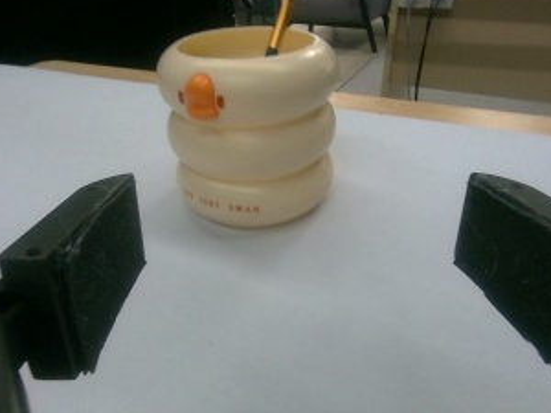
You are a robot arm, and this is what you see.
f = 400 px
Prompt: What is the depth value of the point at (379, 217)?
(A) 44.8 cm (B) 25.0 cm
Response: B

Prompt: Need the farther of the orange handle @ (280, 22) and the point at (386, 11) from the camera.
(A) the orange handle @ (280, 22) (B) the point at (386, 11)
Response: B

Prompt: Of the two, the point at (469, 140) and the point at (393, 50), which is closest to the camera?
(A) the point at (469, 140) (B) the point at (393, 50)
Response: A

Prompt: closer one? the point at (467, 283) / the point at (223, 41)
(A) the point at (223, 41) (B) the point at (467, 283)
Response: B

Prompt: The point at (85, 19) — depth?
(A) 562.1 cm (B) 1152.0 cm (C) 133.8 cm (D) 274.2 cm
Response: C

